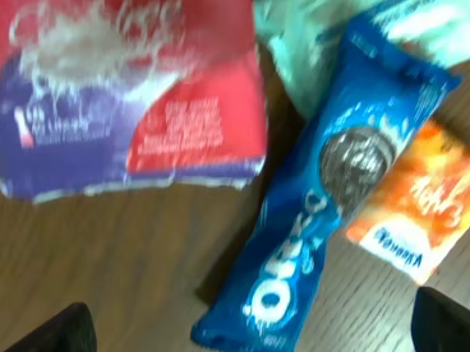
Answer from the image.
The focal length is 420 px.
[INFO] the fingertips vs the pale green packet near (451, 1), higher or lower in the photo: Lower.
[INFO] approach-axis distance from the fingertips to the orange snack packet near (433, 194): 117 millimetres.
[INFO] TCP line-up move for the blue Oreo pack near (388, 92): Right: 69 millimetres, up: 27 millimetres.
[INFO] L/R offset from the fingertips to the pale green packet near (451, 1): Right: 96 millimetres.
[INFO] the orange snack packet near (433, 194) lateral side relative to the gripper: Right.
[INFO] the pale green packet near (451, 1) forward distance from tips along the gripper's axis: 135 millimetres.
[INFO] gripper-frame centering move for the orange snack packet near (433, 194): Right: 97 millimetres, down: 23 millimetres.
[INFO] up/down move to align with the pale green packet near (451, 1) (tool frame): Up: 67 millimetres.
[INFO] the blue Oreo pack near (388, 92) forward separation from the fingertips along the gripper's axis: 124 millimetres.
